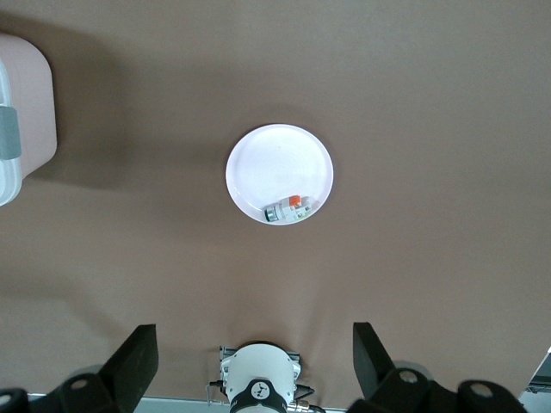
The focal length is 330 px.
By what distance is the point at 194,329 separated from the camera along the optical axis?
2.462ft

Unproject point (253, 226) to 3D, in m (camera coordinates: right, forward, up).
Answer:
(-0.045, 0.634, -0.036)

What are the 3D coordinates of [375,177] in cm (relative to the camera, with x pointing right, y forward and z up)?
(17.4, 58.9, 5.4)

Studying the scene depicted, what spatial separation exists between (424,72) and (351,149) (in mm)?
160

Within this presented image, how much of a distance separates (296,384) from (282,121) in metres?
0.650

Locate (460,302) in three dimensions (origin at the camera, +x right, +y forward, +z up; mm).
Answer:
(394, 712, -204)

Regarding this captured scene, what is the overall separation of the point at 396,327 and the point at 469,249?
23.5 centimetres

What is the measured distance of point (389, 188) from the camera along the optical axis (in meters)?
0.598

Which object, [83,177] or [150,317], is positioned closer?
[83,177]

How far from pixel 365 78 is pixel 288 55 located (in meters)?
0.125

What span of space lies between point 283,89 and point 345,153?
0.489ft

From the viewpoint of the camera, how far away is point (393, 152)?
0.569 m

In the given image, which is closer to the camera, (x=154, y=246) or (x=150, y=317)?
(x=154, y=246)

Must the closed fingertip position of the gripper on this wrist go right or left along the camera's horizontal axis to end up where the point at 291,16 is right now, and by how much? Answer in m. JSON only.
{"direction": "right", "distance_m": 0.031}

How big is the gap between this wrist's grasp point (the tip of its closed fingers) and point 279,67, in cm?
44.5

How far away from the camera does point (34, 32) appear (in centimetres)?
49.3

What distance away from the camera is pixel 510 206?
2.007 feet

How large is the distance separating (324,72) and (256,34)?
116mm

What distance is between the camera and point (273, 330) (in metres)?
0.752

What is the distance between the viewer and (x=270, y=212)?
599mm

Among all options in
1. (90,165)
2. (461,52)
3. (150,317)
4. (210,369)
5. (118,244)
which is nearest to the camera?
(461,52)

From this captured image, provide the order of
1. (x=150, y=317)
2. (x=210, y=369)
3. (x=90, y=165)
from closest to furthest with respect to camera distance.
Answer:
(x=90, y=165) → (x=150, y=317) → (x=210, y=369)

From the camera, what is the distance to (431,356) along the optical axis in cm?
78.5

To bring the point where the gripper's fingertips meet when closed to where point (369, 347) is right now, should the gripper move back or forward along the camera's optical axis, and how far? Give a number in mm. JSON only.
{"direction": "back", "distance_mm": 39}

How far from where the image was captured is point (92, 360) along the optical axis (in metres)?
0.798

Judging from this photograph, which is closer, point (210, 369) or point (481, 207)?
point (481, 207)

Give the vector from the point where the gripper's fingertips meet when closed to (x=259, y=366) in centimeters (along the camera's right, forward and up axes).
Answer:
(-2.8, 56.0, -28.8)
